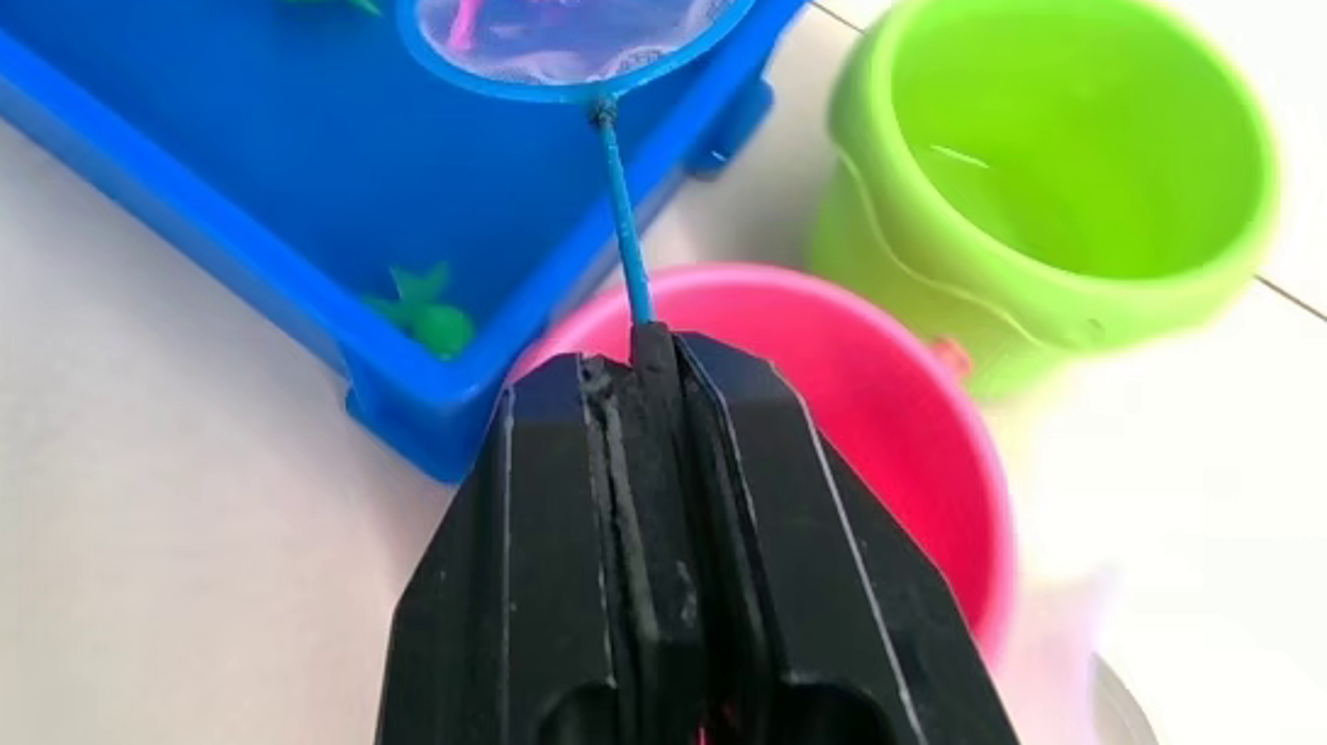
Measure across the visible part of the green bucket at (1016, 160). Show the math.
Real size ~ 10.3 cm
Endpoints: (862, 44), (1214, 309)
Size in pixels = sqrt((1214 - 862)**2 + (309 - 44)**2) = 441 px
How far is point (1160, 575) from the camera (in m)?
0.270
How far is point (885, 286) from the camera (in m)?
0.242
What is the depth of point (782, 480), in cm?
6.6
